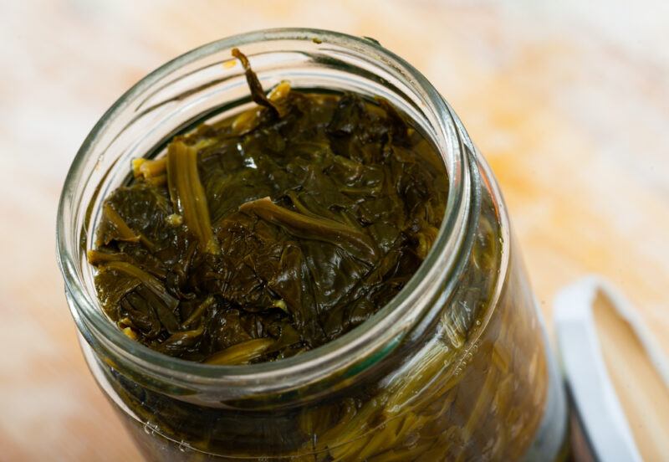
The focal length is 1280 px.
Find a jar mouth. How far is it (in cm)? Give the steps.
Position in the image: (320, 356)
Edges: (73, 306), (471, 179)
Size in pixels = √((471 - 73)² + (306 - 179)²) = 418 px
Physical size ≈ 6.8 cm
Depth = focal length × physical size / size in pixels = 1280 × 6.8 / 418 = 20.8 cm
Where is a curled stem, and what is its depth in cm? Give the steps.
Position in the image: (189, 193)
Edges: (173, 141), (207, 252)
Size in pixels = √((207 - 173)² + (252 - 141)²) = 116 px
Physical size ≈ 2.1 cm
Depth = focal length × physical size / size in pixels = 1280 × 2.1 / 116 = 23.2 cm
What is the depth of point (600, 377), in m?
0.290
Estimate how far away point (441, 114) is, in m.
0.219
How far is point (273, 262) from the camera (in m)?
0.221
